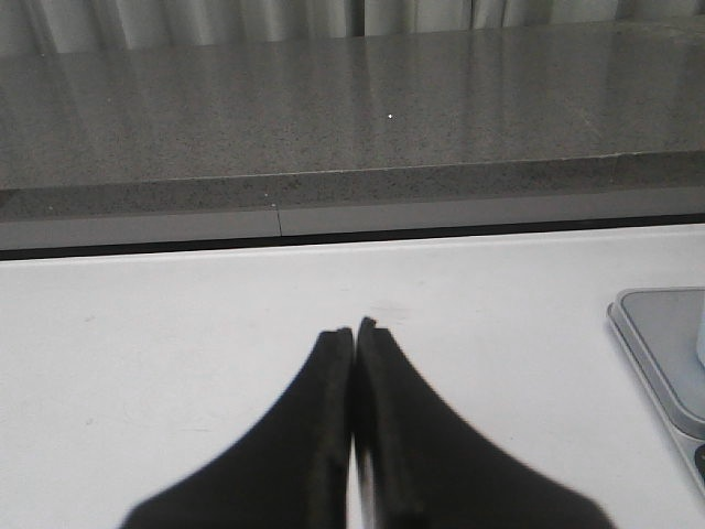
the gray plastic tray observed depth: 44 cm.
